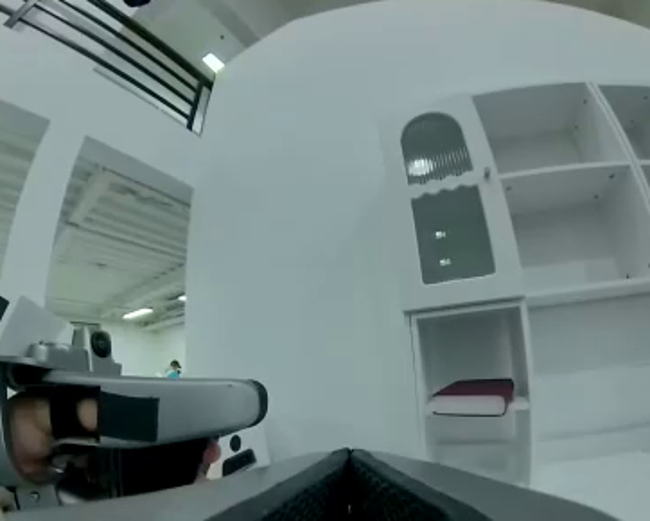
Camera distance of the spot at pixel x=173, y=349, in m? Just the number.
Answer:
4.20
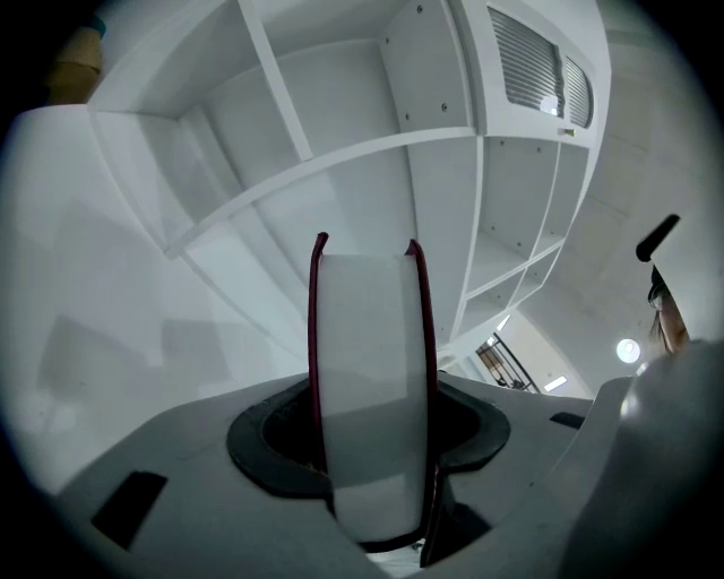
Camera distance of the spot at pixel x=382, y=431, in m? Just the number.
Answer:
0.08
